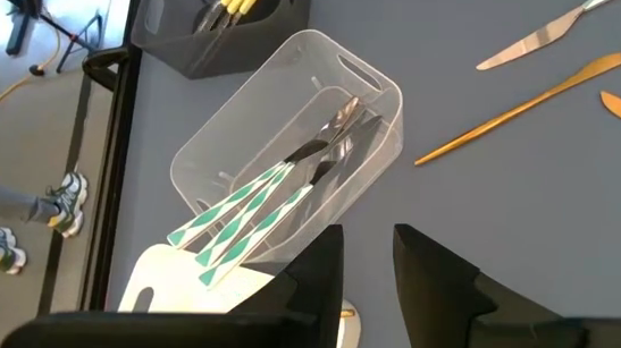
The horizontal direction the silver knife located at 557,27 must move in the image to reach the green-and-white striped handle located at 244,246 is left.
Sliding the green-and-white striped handle located at 244,246 over to the silver knife located at 557,27 would move it in the image in this vertical direction: up.
